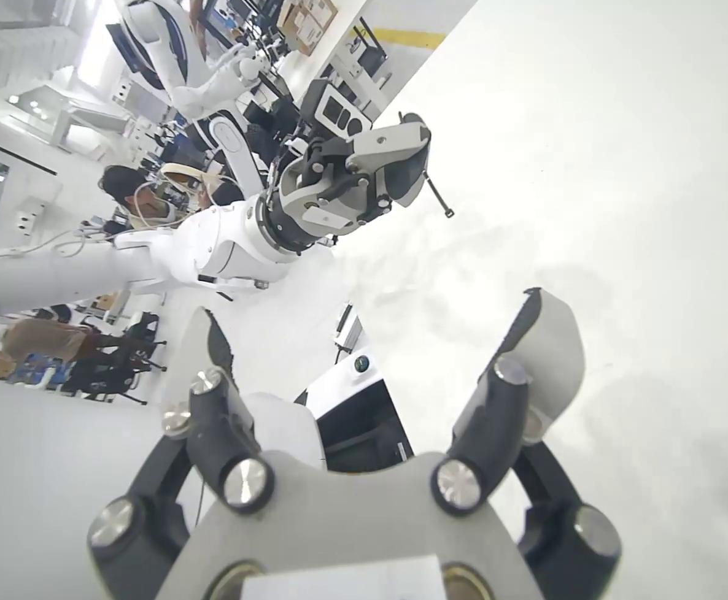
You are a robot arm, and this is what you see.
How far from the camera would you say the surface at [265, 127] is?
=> The z-distance from the camera to the surface at [265, 127] is 235.0cm.
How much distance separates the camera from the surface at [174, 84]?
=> Measured from the camera, the surface at [174, 84] is 113.2cm away.
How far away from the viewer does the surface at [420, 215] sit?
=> Measured from the camera, the surface at [420, 215] is 37.9cm away.
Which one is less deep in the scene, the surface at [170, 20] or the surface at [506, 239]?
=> In the comparison between the surface at [170, 20] and the surface at [506, 239], the closer to the camera is the surface at [506, 239].
